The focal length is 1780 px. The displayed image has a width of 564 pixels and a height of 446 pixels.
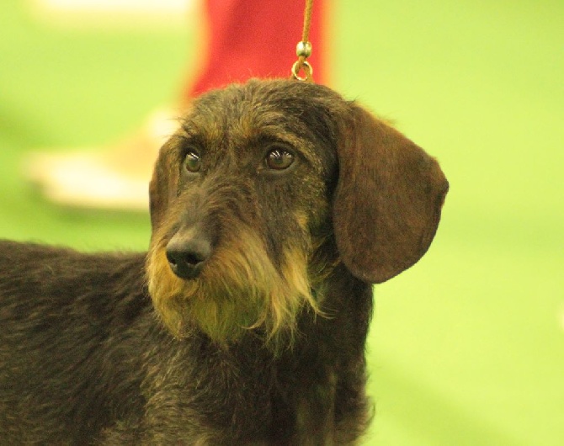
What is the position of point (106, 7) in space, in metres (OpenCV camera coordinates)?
(-1.51, -1.86, 15.36)

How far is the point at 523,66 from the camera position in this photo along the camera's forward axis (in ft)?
44.8

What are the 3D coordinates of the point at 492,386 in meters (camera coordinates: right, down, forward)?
(0.81, 0.63, 6.90)

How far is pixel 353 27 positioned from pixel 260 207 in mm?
10958

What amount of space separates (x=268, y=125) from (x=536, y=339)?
3587 millimetres

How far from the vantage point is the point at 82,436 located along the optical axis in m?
4.69

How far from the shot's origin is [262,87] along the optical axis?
450 centimetres

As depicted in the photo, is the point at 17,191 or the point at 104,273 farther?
the point at 17,191

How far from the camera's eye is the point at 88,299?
16.1 ft

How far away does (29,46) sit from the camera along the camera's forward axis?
13.7m

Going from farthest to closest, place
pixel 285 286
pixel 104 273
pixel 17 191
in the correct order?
pixel 17 191 > pixel 104 273 > pixel 285 286

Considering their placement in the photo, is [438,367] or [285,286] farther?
[438,367]

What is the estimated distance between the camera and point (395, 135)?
4.45 meters

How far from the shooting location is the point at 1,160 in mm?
10406

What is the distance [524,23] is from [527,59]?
1.17 m

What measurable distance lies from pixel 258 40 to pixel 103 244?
126 centimetres

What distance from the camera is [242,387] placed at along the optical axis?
14.3 ft

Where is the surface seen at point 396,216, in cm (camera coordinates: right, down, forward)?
(28, -2, 433)

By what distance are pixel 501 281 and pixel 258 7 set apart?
68.3 inches

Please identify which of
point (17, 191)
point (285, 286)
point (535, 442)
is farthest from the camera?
point (17, 191)

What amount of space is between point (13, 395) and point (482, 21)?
34.9 feet

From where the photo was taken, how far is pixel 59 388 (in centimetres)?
474

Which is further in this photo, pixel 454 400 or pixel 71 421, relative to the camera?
pixel 454 400
